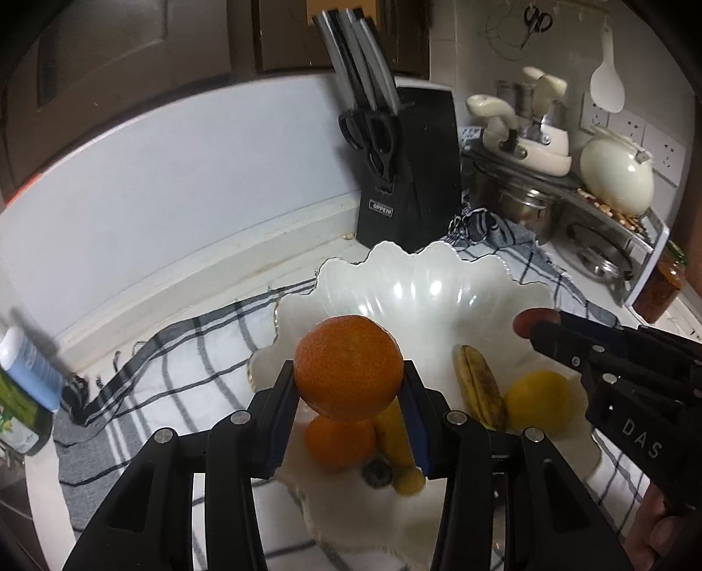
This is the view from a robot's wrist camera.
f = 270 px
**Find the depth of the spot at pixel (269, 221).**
~34.8 centimetres.

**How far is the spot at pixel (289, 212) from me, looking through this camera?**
~36.0 centimetres.

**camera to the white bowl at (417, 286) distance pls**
~27.5 centimetres.

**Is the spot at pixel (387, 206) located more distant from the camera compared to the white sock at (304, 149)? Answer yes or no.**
White sock not found.

